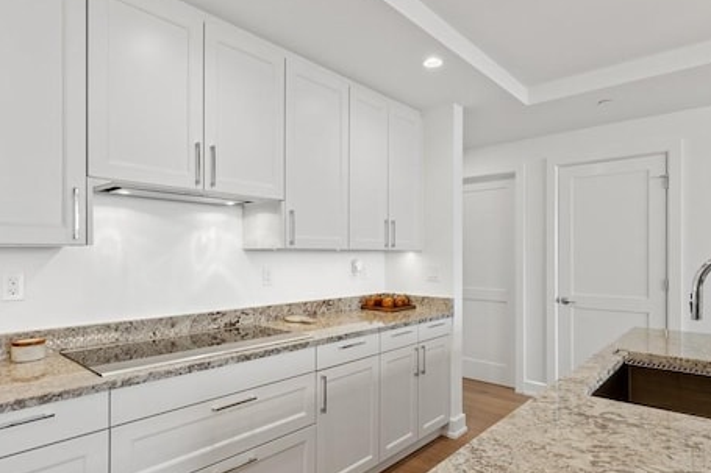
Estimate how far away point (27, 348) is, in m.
1.631
